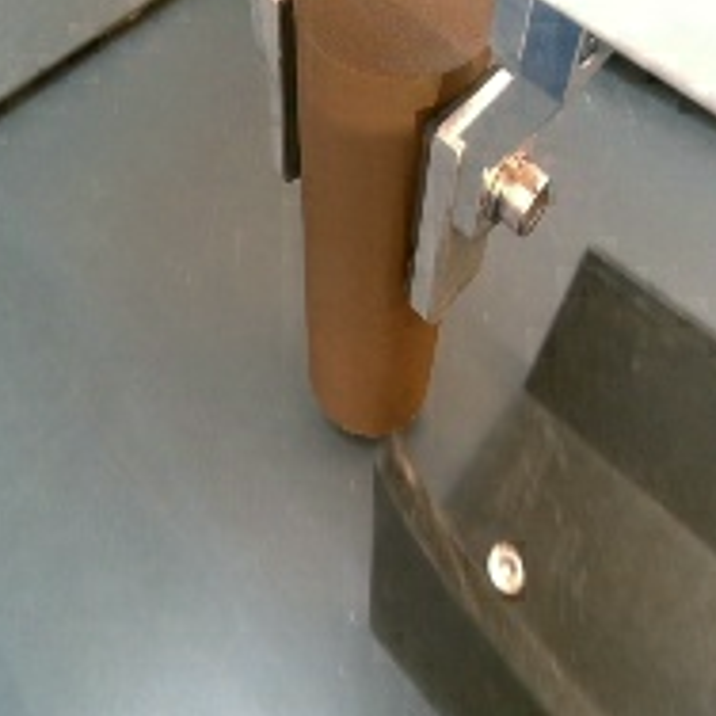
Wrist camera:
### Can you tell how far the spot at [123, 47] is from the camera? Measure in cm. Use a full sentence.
The camera is separated from the spot at [123, 47] by 30.2 cm.

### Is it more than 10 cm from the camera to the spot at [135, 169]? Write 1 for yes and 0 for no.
1

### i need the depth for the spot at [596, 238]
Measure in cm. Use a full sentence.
The spot at [596, 238] has a depth from the camera of 24.0 cm.

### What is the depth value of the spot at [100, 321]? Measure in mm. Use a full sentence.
The spot at [100, 321] sits 222 mm from the camera.

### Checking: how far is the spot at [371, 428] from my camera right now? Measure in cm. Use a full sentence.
The spot at [371, 428] has a depth from the camera of 19.1 cm.

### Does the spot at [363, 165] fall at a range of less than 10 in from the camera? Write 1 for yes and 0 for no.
1

